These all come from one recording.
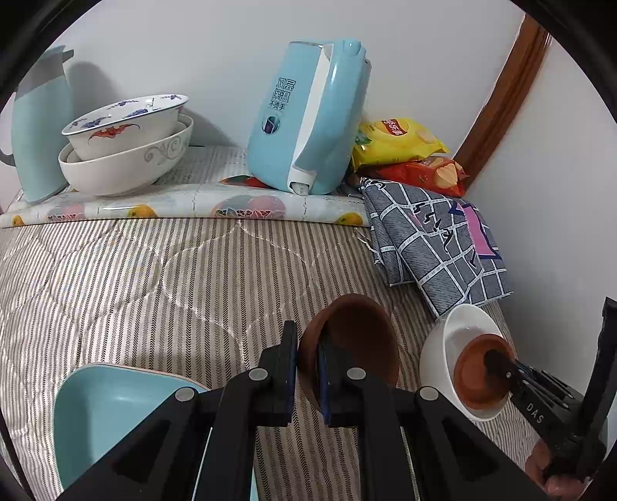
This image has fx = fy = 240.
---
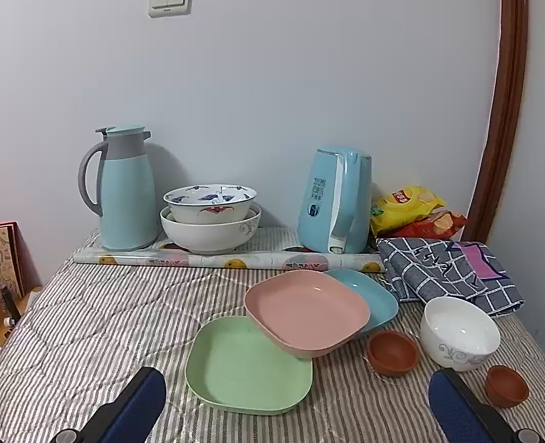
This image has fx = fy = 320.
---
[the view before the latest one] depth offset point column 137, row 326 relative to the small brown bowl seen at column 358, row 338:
2.6 cm.
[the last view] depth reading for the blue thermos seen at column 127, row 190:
55.5 cm.
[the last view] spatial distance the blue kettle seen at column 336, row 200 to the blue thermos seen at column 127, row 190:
39.0 cm.
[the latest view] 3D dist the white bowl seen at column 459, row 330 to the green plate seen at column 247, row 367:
31.2 cm.
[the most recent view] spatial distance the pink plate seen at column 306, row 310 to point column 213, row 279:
18.7 cm.
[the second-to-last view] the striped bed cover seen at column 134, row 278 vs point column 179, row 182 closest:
The striped bed cover seen at column 134, row 278.
